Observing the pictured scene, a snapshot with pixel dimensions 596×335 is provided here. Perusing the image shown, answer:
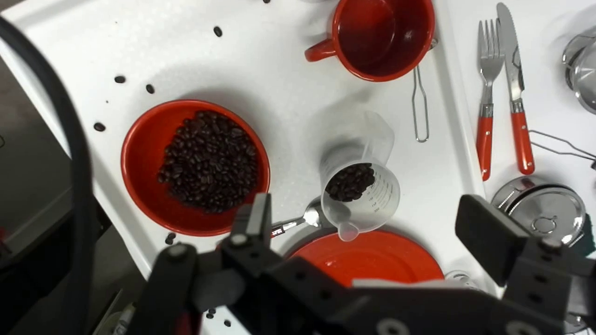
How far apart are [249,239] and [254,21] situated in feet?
1.036

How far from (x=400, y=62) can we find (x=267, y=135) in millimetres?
172

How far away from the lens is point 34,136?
122.2cm

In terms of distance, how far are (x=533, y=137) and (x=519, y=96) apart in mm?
65

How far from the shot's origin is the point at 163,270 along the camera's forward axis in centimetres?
9.9

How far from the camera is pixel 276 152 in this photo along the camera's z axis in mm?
425

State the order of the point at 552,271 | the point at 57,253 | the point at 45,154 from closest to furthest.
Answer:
the point at 552,271
the point at 57,253
the point at 45,154

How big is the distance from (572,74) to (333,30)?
11.83 inches

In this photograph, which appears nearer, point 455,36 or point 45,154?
point 455,36

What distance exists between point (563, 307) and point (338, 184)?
1.092 feet

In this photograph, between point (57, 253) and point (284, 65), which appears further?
point (57, 253)

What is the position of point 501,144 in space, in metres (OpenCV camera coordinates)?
(0.260, -0.029, 0.437)

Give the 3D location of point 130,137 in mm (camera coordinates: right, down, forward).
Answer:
(-177, -31, 362)

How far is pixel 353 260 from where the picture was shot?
1.607ft

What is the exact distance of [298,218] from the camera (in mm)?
466

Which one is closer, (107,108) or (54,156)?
(107,108)

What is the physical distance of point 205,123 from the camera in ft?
1.272

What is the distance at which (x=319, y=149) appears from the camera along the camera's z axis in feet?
1.396

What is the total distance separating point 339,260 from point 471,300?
1.342 feet

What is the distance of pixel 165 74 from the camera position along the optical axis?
15.33 inches

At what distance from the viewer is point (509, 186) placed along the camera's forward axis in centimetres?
44.9

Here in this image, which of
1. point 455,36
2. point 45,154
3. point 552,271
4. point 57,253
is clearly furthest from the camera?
point 45,154

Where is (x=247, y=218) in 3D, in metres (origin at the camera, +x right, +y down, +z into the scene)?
(-0.020, 0.020, 0.134)
